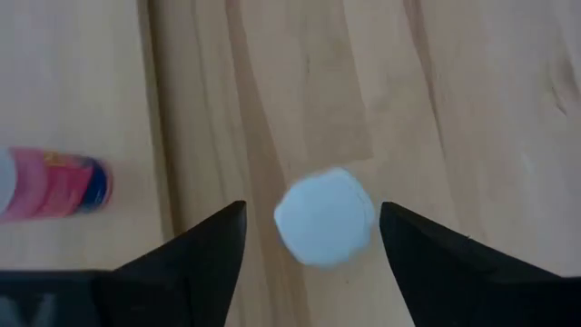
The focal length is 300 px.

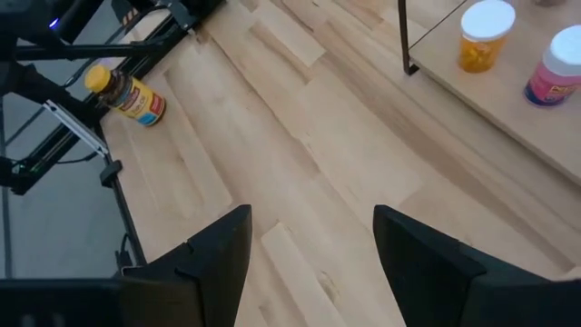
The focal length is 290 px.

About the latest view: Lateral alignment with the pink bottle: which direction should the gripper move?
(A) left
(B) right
B
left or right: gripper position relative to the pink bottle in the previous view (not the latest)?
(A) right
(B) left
A
